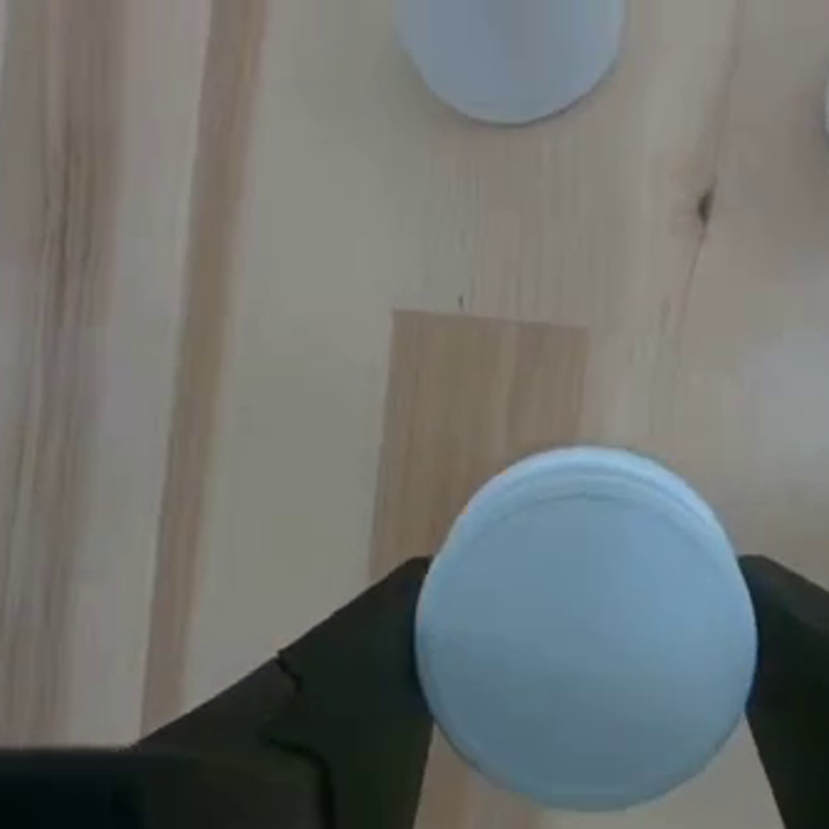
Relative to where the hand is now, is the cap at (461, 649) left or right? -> left
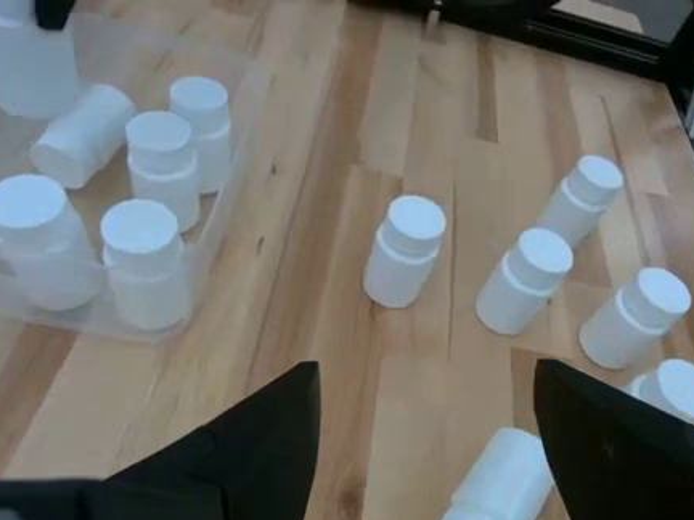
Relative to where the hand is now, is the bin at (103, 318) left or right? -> left
